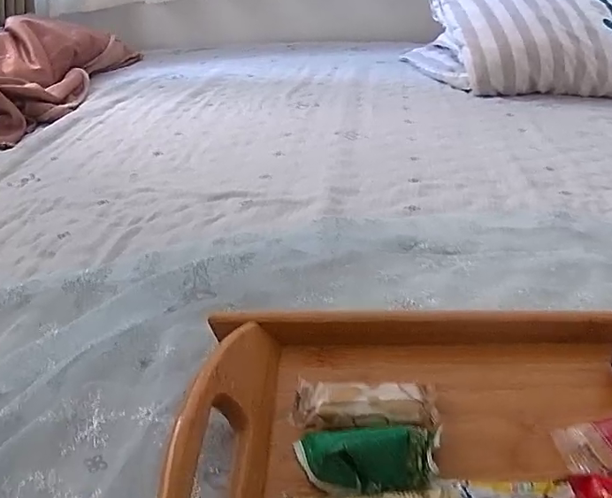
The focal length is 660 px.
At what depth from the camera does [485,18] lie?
3.635ft

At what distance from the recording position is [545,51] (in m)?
1.057

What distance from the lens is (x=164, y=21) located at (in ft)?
5.213

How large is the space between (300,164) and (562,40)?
0.626 metres

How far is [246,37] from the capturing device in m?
1.592

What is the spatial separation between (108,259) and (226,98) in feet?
1.958

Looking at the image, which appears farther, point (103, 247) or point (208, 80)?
point (208, 80)

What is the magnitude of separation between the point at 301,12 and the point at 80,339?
133.1 cm

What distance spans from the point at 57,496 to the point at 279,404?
12.4 centimetres

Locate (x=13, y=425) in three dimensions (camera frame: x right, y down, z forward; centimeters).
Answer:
(-16.1, 8.6, 32.1)

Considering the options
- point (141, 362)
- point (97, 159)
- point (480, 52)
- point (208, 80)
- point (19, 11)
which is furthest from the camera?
point (19, 11)

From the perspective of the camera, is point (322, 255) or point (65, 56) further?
point (65, 56)

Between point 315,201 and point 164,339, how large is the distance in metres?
0.258

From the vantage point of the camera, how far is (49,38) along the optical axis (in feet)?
4.216

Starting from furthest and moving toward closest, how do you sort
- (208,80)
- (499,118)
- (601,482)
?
1. (208,80)
2. (499,118)
3. (601,482)

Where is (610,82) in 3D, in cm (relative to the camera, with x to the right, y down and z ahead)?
(52.2, -31.3, 106.4)

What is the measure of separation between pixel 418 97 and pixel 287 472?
850mm

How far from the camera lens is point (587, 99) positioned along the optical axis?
107.2 centimetres

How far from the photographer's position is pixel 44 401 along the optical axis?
341mm

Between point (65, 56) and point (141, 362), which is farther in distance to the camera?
point (65, 56)

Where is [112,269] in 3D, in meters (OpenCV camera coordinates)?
(-0.139, 0.011, 0.460)

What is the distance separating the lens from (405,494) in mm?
252

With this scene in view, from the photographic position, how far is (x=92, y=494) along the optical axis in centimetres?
28.6
